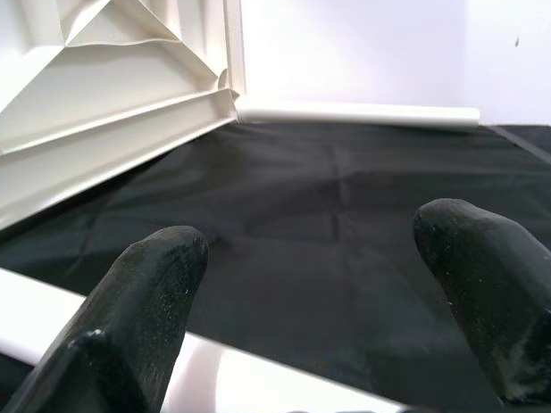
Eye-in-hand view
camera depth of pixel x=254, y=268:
265 millimetres
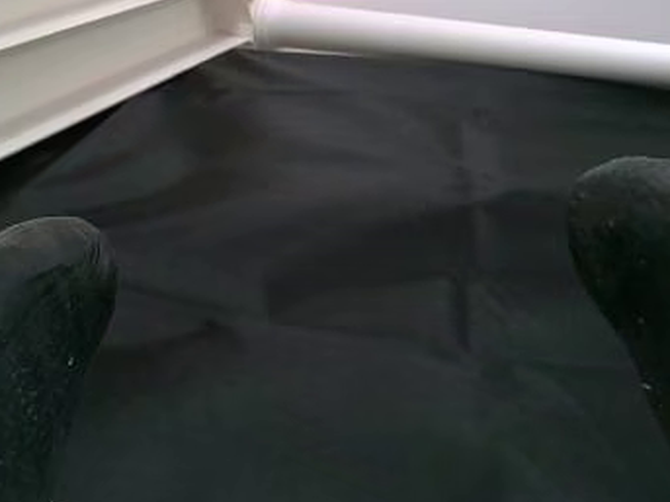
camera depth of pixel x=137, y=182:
401 millimetres
